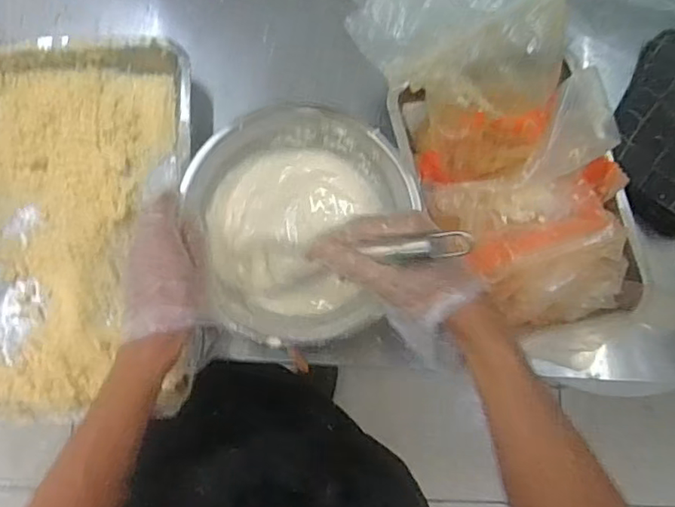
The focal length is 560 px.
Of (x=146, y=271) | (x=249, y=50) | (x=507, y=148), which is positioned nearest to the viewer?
(x=146, y=271)

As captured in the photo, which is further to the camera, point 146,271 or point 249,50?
point 249,50

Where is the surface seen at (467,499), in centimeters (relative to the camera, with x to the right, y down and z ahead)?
(13.0, 24.7, 58.4)

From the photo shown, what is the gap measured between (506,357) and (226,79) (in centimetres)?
42.1

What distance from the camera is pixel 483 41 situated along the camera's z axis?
1.565 ft

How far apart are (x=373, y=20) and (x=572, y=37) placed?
30.7cm

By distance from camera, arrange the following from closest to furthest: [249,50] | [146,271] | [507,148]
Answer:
[146,271] < [507,148] < [249,50]

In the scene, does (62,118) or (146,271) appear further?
(62,118)

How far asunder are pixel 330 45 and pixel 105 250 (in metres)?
0.345

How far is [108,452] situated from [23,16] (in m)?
0.524

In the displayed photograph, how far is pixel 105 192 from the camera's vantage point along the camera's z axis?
0.585 meters

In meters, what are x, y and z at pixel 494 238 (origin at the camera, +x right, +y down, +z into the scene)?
(0.147, -0.015, 0.537)

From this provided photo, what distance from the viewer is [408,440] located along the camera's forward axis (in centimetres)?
63.2

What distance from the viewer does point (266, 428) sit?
598 mm

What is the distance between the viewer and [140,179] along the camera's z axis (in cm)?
59.7

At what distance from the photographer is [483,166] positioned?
0.577 metres

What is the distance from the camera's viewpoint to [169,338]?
1.506 feet

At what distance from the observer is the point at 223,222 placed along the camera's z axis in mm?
584

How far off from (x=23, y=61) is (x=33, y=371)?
32.4 cm

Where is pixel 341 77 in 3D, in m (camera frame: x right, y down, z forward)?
(0.004, -0.206, 0.641)

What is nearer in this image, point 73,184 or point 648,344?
point 73,184

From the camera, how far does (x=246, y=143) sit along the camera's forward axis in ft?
1.851

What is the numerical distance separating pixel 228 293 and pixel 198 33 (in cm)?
31.2
